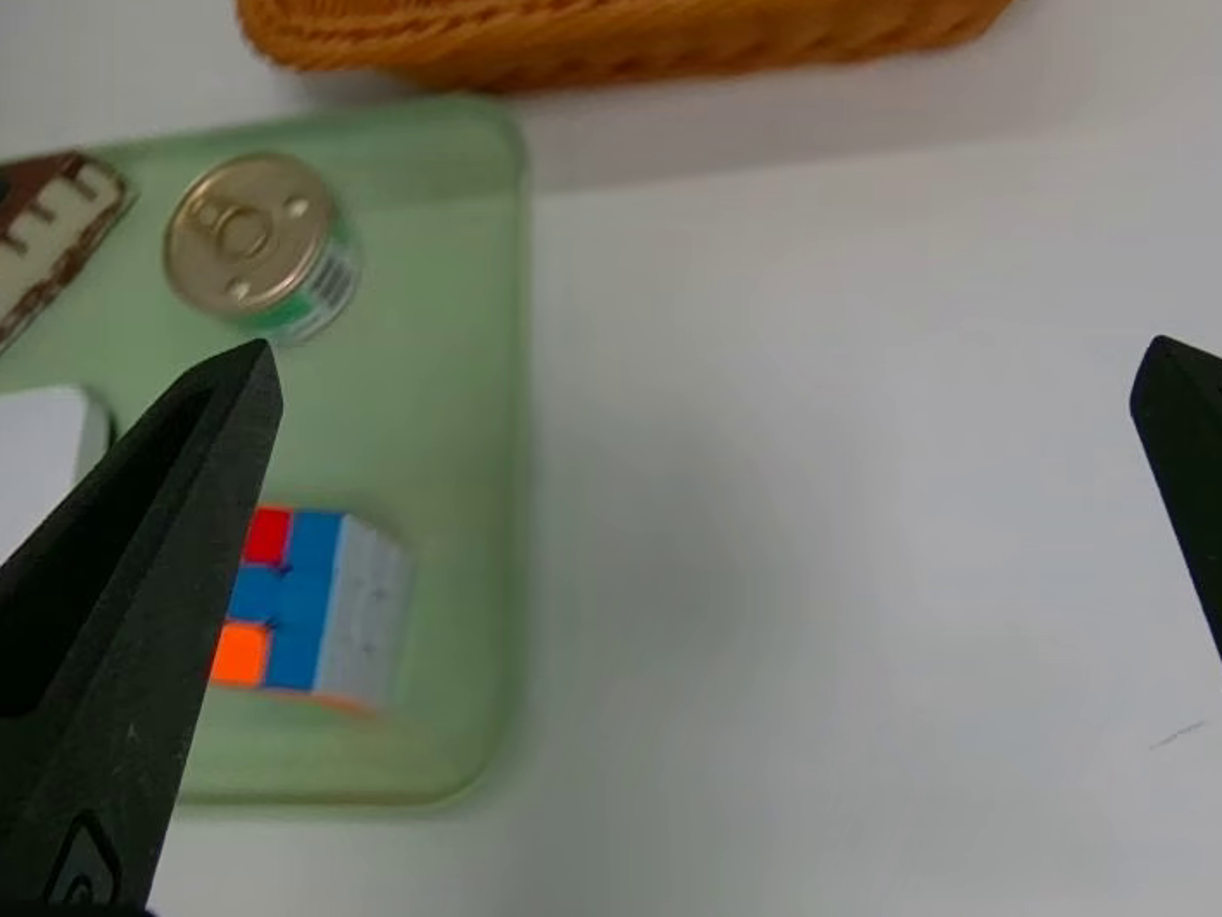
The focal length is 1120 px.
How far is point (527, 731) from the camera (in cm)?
36.5
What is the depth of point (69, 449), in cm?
40.2
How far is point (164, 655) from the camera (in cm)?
8.6
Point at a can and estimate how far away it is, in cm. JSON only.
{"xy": [263, 258], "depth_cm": 40.3}
